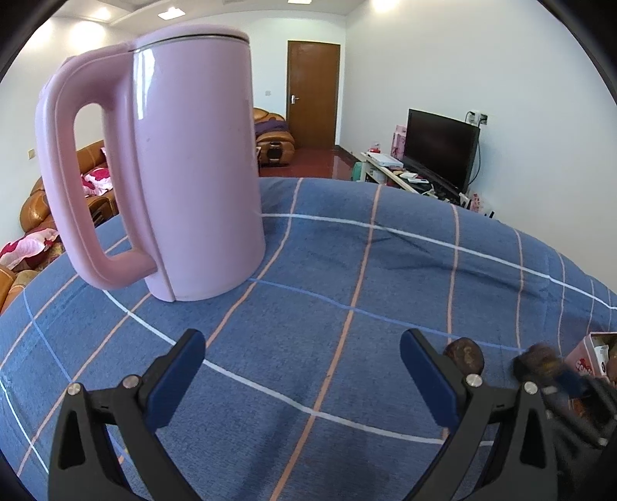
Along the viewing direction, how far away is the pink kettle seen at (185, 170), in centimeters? ~13.0 centimeters
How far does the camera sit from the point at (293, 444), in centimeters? ~10.4 centimeters
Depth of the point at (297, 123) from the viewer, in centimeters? ~352.4 centimeters
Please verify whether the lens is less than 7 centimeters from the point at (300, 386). nope
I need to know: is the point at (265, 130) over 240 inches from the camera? nope
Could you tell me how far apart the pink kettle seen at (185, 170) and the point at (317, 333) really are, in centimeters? ~14.5 centimeters
